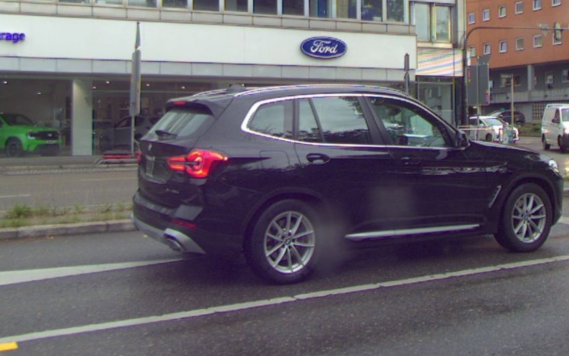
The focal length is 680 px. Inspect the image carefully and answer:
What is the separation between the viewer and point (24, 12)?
23.1 meters

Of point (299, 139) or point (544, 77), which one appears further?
point (544, 77)

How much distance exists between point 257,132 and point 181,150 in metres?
0.72

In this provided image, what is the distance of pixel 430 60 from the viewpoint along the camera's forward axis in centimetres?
3368

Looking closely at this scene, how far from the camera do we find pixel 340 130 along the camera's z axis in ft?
21.0

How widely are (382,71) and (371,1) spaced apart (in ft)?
9.89

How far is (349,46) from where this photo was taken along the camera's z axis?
2819cm

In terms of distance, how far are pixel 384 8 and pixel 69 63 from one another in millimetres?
13611

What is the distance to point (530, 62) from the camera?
7886cm

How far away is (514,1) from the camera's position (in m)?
77.0

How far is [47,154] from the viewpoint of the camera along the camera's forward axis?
2323 cm

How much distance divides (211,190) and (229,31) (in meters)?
21.3

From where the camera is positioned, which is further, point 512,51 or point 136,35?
point 512,51

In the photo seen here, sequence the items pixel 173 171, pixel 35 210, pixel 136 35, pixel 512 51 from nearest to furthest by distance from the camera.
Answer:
pixel 173 171 < pixel 35 210 < pixel 136 35 < pixel 512 51

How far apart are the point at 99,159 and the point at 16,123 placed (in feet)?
17.3

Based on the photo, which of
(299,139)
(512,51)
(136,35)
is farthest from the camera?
(512,51)

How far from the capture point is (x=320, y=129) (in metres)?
6.75

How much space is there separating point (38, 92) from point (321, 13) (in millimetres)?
20423

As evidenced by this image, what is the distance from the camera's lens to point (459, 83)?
34.5 meters

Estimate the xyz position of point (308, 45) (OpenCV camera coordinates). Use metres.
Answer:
(0.96, -5.23, 27.34)

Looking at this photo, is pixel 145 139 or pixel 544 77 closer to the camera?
pixel 145 139

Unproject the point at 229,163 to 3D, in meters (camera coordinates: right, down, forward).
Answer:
(-0.45, -0.12, 5.43)

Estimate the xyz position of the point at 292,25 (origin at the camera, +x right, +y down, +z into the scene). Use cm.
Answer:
(29, -598, 2709)
